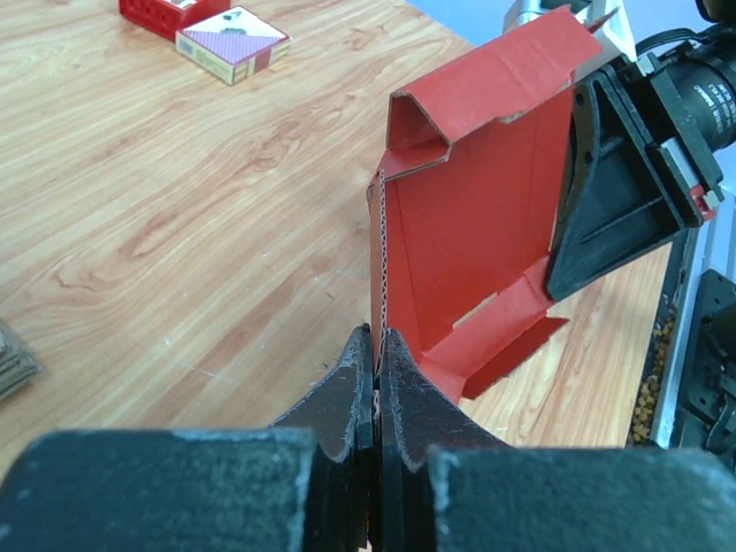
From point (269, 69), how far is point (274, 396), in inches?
They're about 13.5 in apart.
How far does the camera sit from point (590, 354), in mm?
Its depth is about 405 mm.
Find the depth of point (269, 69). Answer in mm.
The depth is 500 mm.
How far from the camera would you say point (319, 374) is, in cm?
Depth: 32.2 cm.
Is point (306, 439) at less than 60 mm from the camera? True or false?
True
